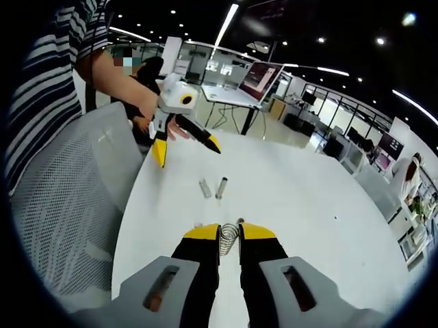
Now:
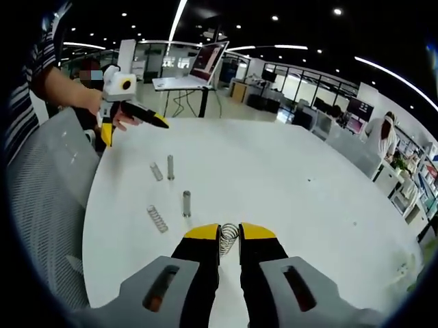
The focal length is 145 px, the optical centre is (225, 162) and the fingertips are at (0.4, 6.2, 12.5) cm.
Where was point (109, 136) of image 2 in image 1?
[163, 155]
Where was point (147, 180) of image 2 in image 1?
[195, 195]
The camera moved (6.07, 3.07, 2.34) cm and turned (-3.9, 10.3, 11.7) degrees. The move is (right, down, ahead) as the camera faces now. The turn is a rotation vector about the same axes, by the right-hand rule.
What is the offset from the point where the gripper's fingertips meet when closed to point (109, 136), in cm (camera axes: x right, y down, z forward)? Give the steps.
Match in image 1: (163, 155)
Lens distortion: too large to triangulate
Estimated depth ~ 18.3 cm
Right of the camera ~ -19.3 cm
Down from the camera ~ -4.3 cm
Offset = (right, down, depth) - fingertips = (-19.3, -4.3, 18.3) - (0.4, 6.2, 12.5) = (-19.7, -10.5, 5.8) cm
Between the fingers? no
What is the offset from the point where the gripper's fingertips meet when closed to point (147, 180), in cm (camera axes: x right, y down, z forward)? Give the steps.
Match in image 1: (195, 195)
Lens distortion: too large to triangulate
Estimated depth ~ 28.3 cm
Right of the camera ~ -17.0 cm
Down from the camera ~ 4.0 cm
Offset = (right, down, depth) - fingertips = (-17.0, 4.0, 28.3) - (0.4, 6.2, 12.5) = (-17.4, -2.2, 15.8) cm
Between the fingers? no
